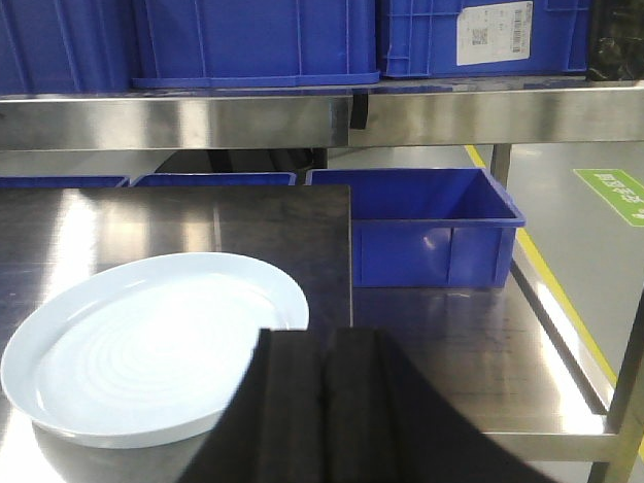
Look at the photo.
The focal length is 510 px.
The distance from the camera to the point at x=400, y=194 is 129 cm.
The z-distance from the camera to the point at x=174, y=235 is 49 cm.
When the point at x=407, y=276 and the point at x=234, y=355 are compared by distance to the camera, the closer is the point at x=234, y=355.
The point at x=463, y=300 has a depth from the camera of 107 cm.
